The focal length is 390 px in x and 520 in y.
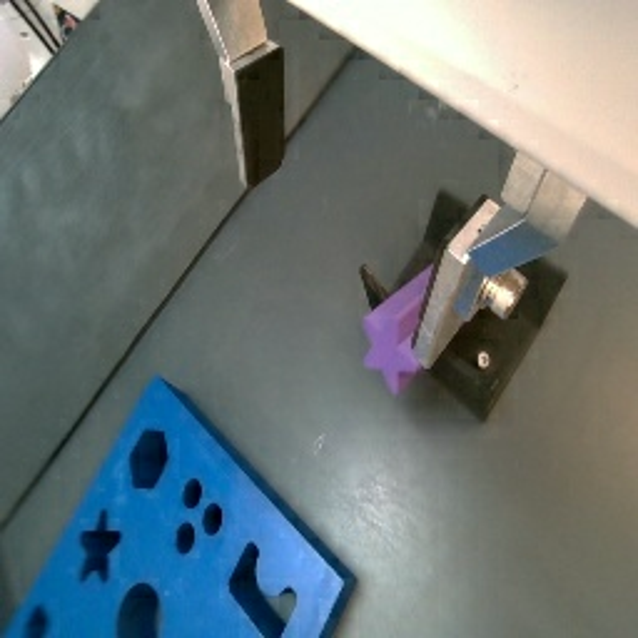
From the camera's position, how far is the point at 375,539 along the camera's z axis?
32.2 centimetres

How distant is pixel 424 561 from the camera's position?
30.5 centimetres

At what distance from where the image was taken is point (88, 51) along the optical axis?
408 mm

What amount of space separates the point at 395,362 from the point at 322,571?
0.420 feet

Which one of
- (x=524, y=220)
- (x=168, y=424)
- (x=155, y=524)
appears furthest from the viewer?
(x=168, y=424)

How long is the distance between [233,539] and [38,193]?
0.341m

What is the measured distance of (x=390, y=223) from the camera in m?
0.409

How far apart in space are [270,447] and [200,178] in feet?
0.819

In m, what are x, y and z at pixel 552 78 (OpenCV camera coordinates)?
(0.038, -0.029, 0.062)

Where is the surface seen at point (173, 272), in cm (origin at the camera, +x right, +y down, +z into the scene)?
(-16.4, -4.4, 46.3)

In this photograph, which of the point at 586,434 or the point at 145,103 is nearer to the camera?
the point at 586,434

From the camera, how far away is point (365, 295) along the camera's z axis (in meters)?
0.392

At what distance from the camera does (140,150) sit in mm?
434

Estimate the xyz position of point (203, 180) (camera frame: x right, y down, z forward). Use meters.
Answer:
(-0.128, -0.125, 0.459)

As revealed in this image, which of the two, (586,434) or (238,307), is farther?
(238,307)

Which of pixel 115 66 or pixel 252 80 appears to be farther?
pixel 115 66

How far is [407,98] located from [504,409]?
11.26 inches

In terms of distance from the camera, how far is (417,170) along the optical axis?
0.418m

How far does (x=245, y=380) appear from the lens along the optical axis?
0.405 m

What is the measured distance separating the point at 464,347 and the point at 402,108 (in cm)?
23.3

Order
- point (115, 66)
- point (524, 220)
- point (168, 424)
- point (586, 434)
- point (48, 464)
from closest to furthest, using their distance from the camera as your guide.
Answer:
1. point (524, 220)
2. point (586, 434)
3. point (168, 424)
4. point (115, 66)
5. point (48, 464)

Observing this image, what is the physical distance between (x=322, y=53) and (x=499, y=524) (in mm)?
430

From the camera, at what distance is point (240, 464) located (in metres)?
0.335
